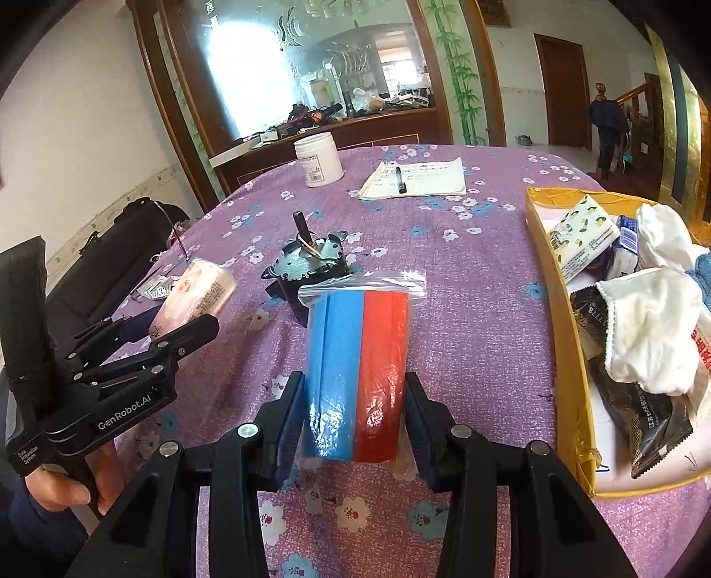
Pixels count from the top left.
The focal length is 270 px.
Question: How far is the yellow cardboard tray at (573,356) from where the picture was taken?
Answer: ~10.8 cm

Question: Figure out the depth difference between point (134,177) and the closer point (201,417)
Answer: ~95.7 cm

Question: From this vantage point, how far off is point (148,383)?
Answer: ~10.0 cm

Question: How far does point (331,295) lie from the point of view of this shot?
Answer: ~12.2 cm

